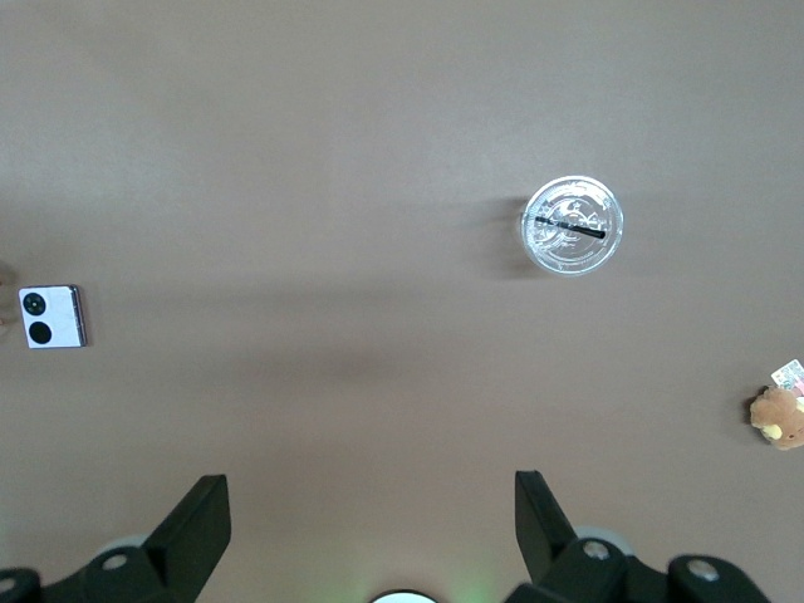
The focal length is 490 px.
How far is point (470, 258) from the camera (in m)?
0.624
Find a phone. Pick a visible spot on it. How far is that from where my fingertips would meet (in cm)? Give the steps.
Where the fingertips would meet: pixel (373, 480), depth ≈ 16.4 cm
Phone: pixel (52, 307), depth ≈ 64.6 cm
Ahead = object depth - fingertip depth = 64.6 - 16.4 = 48.2 cm
Right of the fingertips ≈ -46.3 cm
Down from the fingertips ≈ -5.5 cm
Straight-line distance = √(ahead² + right² + down²) = √(48.2² + (-46.3)² + (-5.5)²) = 67.1 cm
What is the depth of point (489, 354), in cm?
64.6
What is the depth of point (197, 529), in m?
0.126
